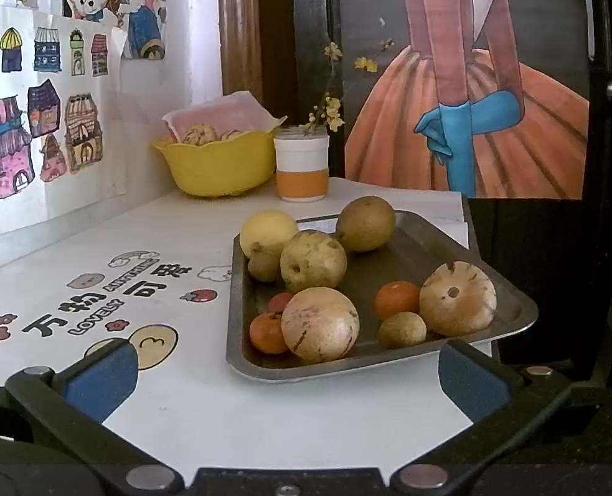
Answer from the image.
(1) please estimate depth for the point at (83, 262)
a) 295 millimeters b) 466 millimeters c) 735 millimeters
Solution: b) 466 millimeters
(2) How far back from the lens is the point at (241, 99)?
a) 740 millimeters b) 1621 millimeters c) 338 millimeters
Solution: a) 740 millimeters
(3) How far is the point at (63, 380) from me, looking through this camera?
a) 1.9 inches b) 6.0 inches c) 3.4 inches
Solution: c) 3.4 inches
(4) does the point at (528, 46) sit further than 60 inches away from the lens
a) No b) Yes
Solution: a) No
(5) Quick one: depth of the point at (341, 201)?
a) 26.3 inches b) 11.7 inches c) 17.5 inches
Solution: a) 26.3 inches
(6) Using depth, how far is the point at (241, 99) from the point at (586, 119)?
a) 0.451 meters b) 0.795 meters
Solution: b) 0.795 meters
